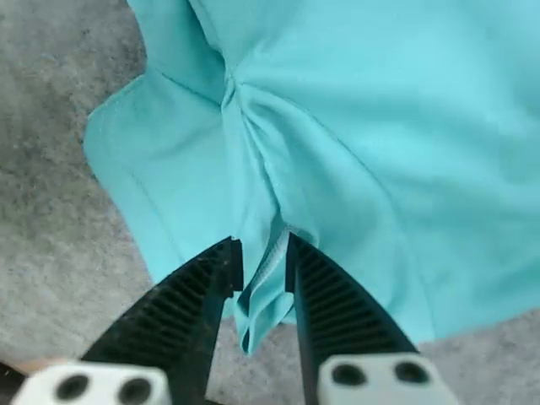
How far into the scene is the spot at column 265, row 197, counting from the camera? 14.9 centimetres from the camera.
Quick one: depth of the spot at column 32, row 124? Around 15.5 centimetres.
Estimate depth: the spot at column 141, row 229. Estimated at 17.2 centimetres.
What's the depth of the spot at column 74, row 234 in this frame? Roughly 18.1 centimetres from the viewpoint.
